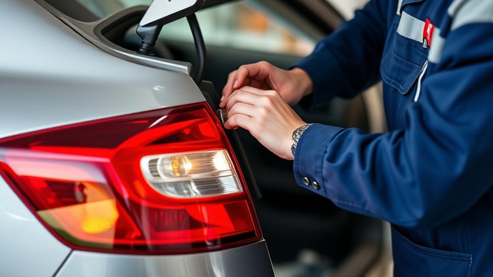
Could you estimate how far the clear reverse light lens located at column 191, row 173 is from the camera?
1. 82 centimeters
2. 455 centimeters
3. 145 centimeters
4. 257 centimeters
3
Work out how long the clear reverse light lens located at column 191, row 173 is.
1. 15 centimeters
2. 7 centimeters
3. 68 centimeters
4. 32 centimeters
1
